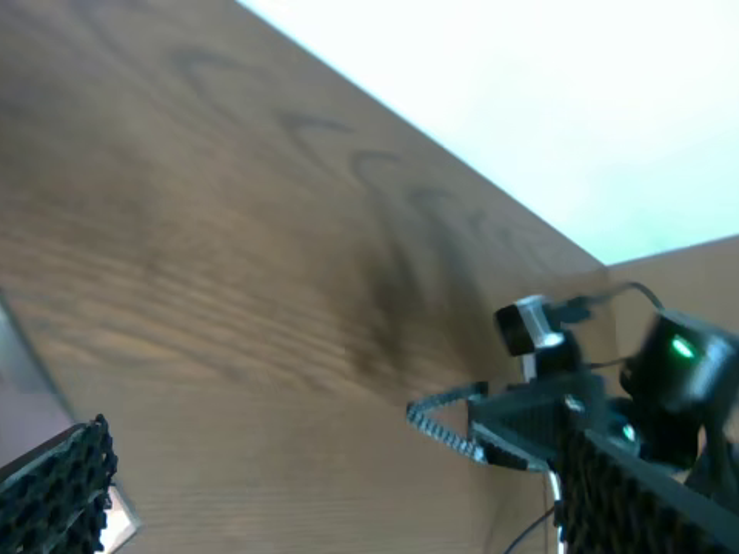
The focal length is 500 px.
the point at 716,314 camera range (inches): 37.4
real distance the point at 716,314 to the point at 578,203 (inches): 14.3
further back: the point at 57,427 or the point at 160,182: point at 160,182
sensor-to-point at 265,142 distance (inches): 17.7
the point at 585,163 distance to camera (inches): 29.4
